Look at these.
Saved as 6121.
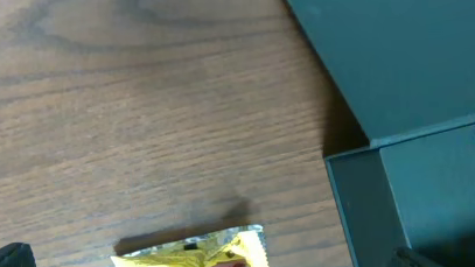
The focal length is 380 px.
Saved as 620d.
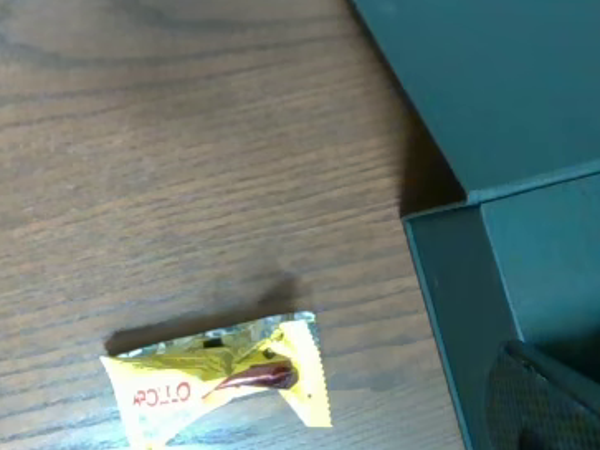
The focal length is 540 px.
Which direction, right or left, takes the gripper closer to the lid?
Right.
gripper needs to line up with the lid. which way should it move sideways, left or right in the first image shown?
Right.
